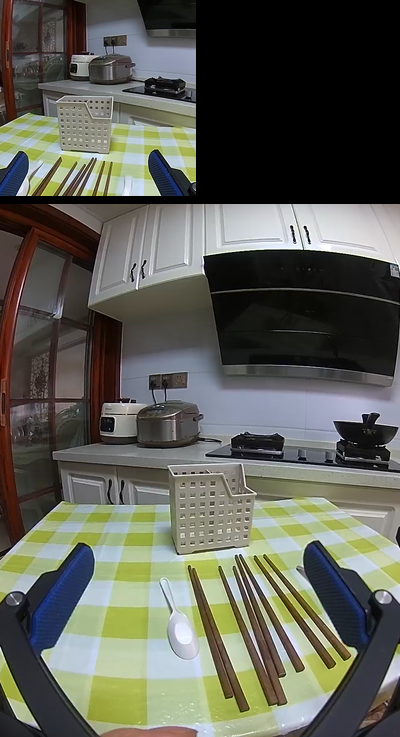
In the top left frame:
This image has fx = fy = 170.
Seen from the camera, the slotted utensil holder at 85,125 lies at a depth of forty-four centimetres.
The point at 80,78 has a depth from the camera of one hundred forty centimetres.
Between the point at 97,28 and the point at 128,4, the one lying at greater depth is the point at 97,28.
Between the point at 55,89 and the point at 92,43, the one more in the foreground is the point at 55,89.
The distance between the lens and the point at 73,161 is forty-one centimetres.
